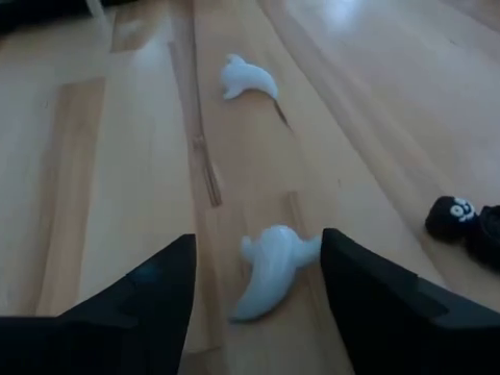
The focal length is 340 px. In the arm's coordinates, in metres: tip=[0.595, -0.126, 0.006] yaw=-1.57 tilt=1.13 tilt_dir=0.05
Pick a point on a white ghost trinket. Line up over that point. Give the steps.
White ghost trinket: at (271, 269)
Spot straight below the gripper: (256, 247)
Error right in the image ≈ 0.004 m
Error up in the image ≈ -0.008 m
Image right, in the arm's axes = (cos(yaw), sin(yaw)) = (cos(-1.57), sin(-1.57)) = (0.001, -1.000)
Image up, in the arm's axes = (-sin(yaw), cos(yaw)) = (1.000, 0.001)
Move = error right * image right + error up * image up = 0.004 * (0.001, -1.000) + (-0.008) * (1.000, 0.001) = (-0.008, -0.004) m
New position = tip + move = (0.595, -0.126) + (-0.008, -0.004) = (0.587, -0.130) m
Length of the move = sqrt((-0.008)^2 + (-0.004)^2) = 0.009 m
Already lined up (within 0.02 m)? 0.009 < 0.02, so yes
